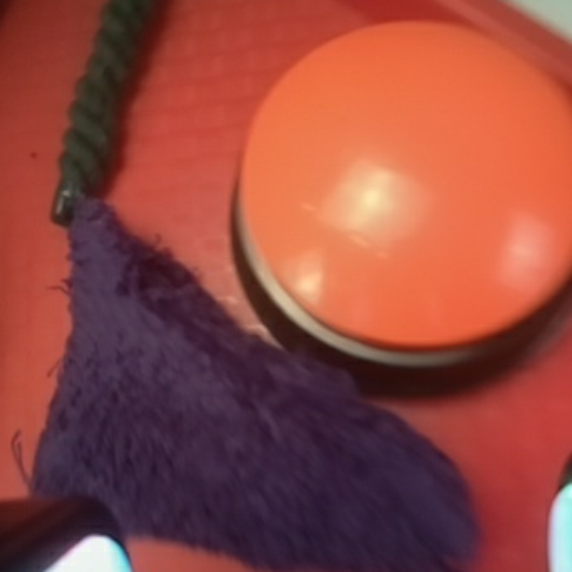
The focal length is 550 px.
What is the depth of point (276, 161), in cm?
11.2
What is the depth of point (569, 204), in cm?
10.8
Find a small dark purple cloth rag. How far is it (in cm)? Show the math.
Position in the image: (221, 442)
Edge pixels: (167, 539), (297, 355)
Apparent size = √((297 - 167)² + (539 - 355)²) = 225 px
True size ≈ 5.0 cm
Depth = focal length · true size / apparent size = 550 · 5.0 / 225 = 12.2 cm
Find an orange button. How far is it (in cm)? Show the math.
Position in the image: (417, 199)
Edge pixels: (271, 90), (562, 284)
Apparent size = √((562 - 271)² + (284 - 90)²) = 350 px
True size ≈ 7.2 cm
Depth = focal length · true size / apparent size = 550 · 7.2 / 350 = 11.3 cm
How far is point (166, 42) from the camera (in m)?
0.160
